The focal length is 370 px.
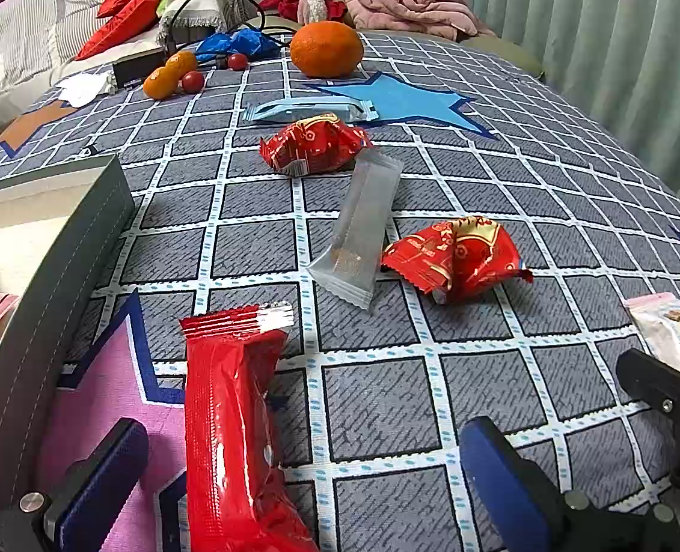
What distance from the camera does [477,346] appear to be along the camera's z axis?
0.133m

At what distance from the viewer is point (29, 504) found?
1.83 inches

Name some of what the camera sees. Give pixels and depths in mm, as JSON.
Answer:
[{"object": "red packet", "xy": [239, 448], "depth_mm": 82}, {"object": "box", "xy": [41, 292], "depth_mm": 100}]

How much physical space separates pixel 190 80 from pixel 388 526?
37.3 centimetres

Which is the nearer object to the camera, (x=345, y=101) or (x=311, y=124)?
(x=311, y=124)

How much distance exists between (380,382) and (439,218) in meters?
0.096

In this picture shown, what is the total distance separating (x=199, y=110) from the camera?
0.894 feet

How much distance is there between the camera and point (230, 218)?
0.173m

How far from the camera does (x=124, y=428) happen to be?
83 millimetres

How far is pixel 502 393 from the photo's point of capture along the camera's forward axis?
0.120m

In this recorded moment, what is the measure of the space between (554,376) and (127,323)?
0.560ft

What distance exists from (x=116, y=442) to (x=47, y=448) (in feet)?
0.155

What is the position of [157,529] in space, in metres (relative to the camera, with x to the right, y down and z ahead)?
(-0.052, 0.073, 0.079)

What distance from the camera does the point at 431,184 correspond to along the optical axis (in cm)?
20.7

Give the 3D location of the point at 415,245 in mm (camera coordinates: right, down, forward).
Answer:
(29, -12, 142)

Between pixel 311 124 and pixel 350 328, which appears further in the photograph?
pixel 311 124

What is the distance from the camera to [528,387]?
0.399 ft

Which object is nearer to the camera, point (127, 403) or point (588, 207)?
point (127, 403)
